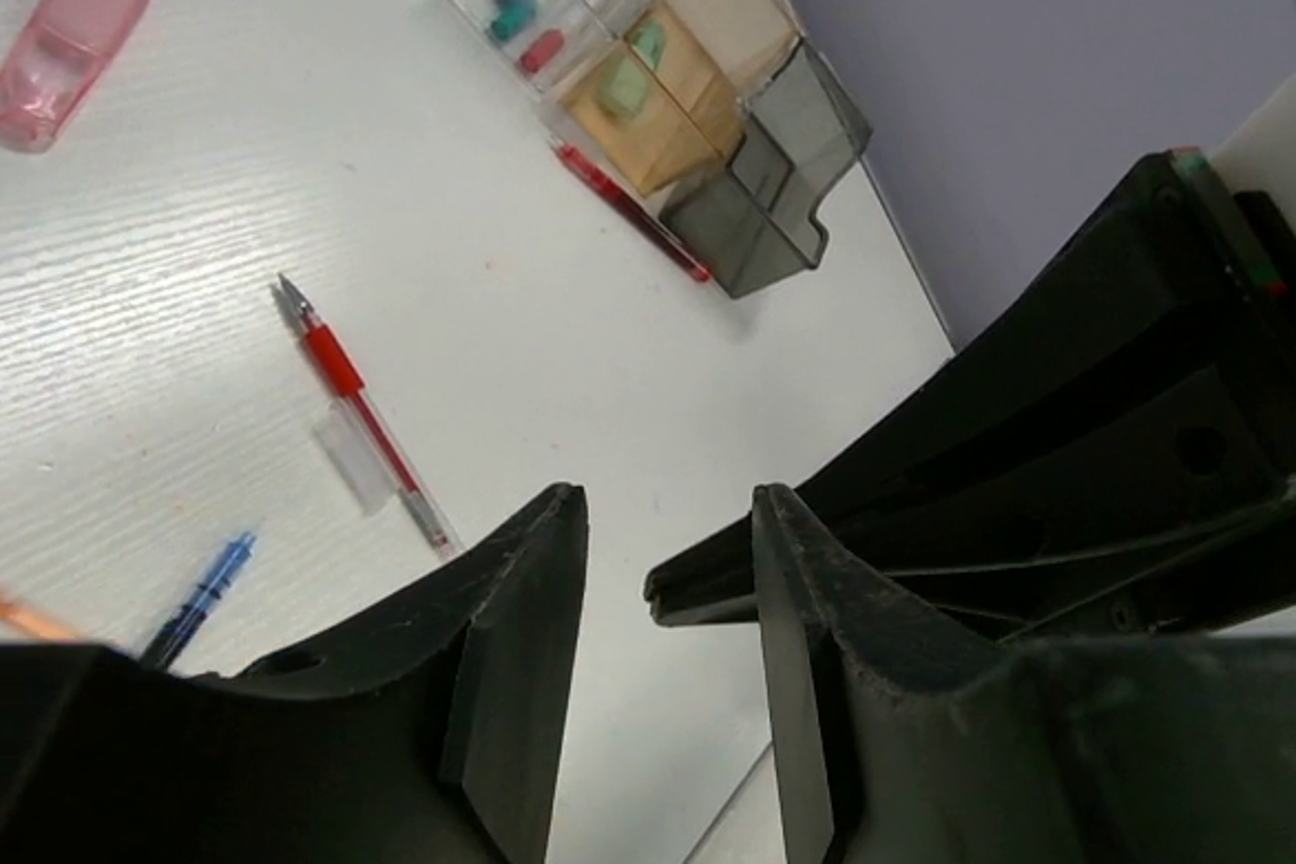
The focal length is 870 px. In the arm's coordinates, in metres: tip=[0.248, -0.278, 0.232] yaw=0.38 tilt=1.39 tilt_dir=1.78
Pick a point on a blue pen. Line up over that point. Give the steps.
Blue pen: pixel (180, 628)
Spot straight below the gripper: (251, 650)
Offset right in the picture ≈ -0.025 m
Offset up in the picture ≈ 0.005 m
Picture right, in the arm's axes = (cos(yaw), sin(yaw)) = (cos(0.38), sin(0.38)) = (0.929, 0.371)
Picture up, in the arm's axes = (-sin(yaw), cos(yaw)) = (-0.371, 0.929)
Move = offset right · picture right + offset up · picture up = -0.025 · (0.929, 0.371) + 0.005 · (-0.371, 0.929) = (-0.025, -0.005) m
Target = tip + move = (0.248, -0.278) + (-0.025, -0.005) = (0.223, -0.283) m
Length of the move = √((-0.025)² + (-0.005)²) = 0.025 m
Lined up to begin with (within 0.02 m)? 0.025 ≥ 0.02, so no
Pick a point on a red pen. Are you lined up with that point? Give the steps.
Red pen: pixel (569, 153)
Spot straight below the gripper: (251, 650)
Offset right in the picture ≈ 0.103 m
Offset up in the picture ≈ 0.271 m
Picture right, in the arm's axes = (cos(yaw), sin(yaw)) = (cos(0.38), sin(0.38)) = (0.929, 0.371)
Picture up, in the arm's axes = (-sin(yaw), cos(yaw)) = (-0.371, 0.929)
Move = offset right · picture right + offset up · picture up = 0.103 · (0.929, 0.371) + 0.271 · (-0.371, 0.929) = (-0.005, 0.290) m
Target = tip + move = (0.248, -0.278) + (-0.005, 0.290) = (0.243, 0.012) m
Length of the move = √((-0.005)² + 0.290²) = 0.290 m
Lined up (within 0.02 m)? 0.290 ≥ 0.02, so no
